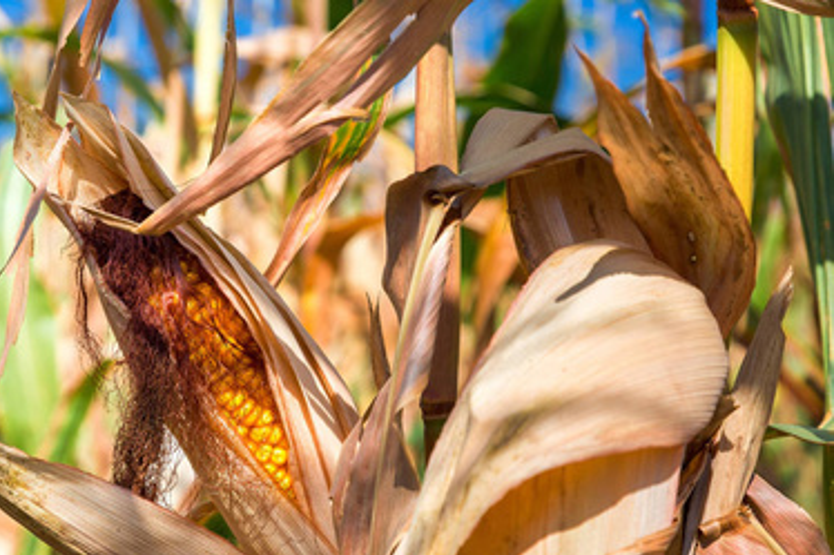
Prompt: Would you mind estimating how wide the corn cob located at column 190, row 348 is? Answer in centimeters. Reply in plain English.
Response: Approximately 5.5cm.

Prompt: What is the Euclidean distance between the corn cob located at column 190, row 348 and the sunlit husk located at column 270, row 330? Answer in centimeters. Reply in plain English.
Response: Around 3.8cm, point to point.

